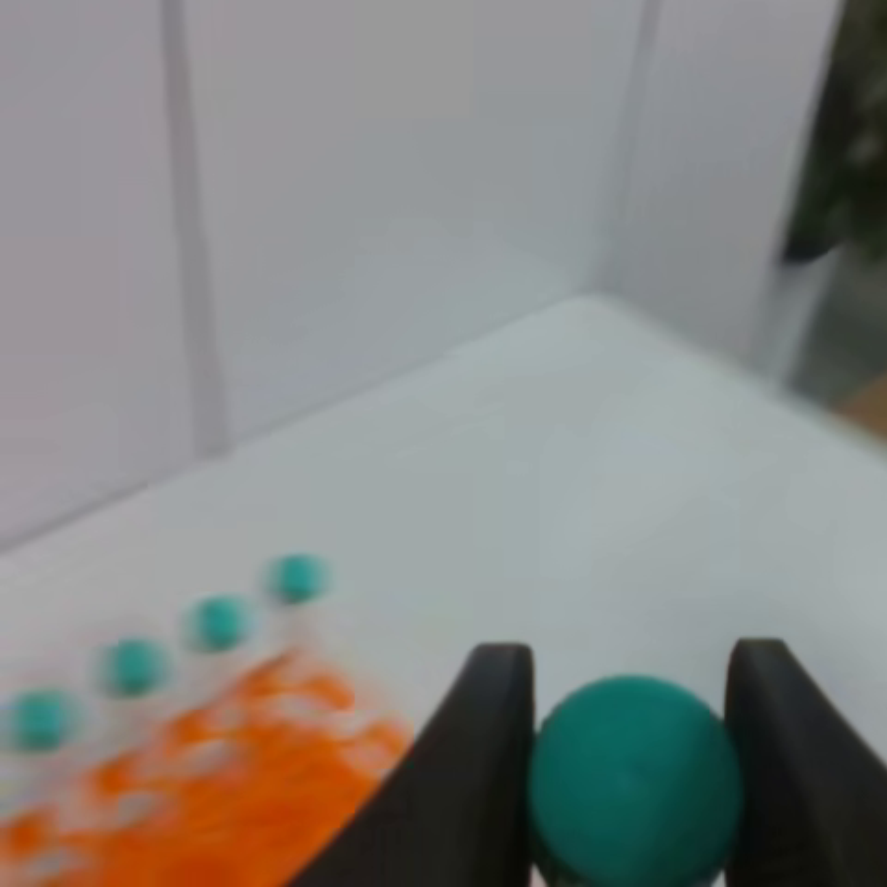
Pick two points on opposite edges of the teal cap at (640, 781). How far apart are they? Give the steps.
Physical size ≈ 1.8 cm
Edges: (529, 781), (740, 781)
Apparent size = 740 - 529 = 211 px
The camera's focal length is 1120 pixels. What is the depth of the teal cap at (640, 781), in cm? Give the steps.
Distance from the camera = focal length × physical size / apparent size = 1120 × 1.8 / 211 = 9.6 cm
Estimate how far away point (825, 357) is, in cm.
221.9
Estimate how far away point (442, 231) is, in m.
0.663
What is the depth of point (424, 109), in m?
0.598
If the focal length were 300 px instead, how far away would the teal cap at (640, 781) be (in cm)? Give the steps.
Distance from the camera = focal length × physical size / apparent size = 300 × 1.8 / 211 = 2.6 cm
